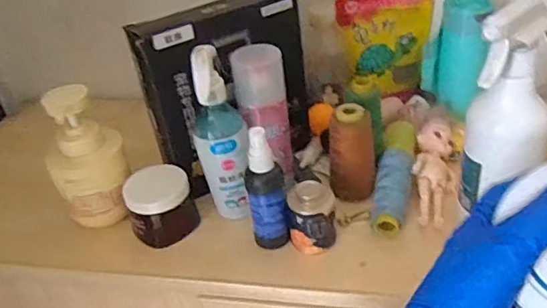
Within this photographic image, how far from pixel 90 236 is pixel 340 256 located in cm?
28.7

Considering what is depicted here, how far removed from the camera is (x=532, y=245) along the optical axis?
0.877 feet

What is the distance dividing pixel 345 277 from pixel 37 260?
0.33 m

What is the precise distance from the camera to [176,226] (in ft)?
1.85

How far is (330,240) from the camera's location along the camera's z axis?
20.85 inches

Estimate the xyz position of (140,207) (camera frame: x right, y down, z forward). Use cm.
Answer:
(-13.7, 5.5, 54.6)

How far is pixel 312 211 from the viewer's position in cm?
50.8

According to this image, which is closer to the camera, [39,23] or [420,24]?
[420,24]

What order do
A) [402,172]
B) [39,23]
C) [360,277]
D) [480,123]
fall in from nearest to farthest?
[480,123]
[360,277]
[402,172]
[39,23]

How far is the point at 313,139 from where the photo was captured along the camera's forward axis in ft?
2.18

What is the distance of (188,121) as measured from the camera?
1.833ft

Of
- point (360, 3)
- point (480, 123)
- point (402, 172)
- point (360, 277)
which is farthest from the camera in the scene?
point (360, 3)

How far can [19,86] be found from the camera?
33.10 inches

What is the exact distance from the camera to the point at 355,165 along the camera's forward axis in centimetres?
56.1

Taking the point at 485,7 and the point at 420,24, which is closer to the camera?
the point at 485,7

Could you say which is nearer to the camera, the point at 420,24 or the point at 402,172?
the point at 402,172

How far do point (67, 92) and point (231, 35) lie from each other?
0.577 feet

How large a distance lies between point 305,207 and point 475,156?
0.16m

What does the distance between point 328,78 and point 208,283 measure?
30.3cm

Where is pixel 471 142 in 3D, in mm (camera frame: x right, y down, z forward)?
(174, -10, 465)

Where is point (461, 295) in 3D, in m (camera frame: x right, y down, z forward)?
(0.096, 0.072, 0.271)

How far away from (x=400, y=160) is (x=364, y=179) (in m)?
0.04

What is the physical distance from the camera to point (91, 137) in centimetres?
55.1
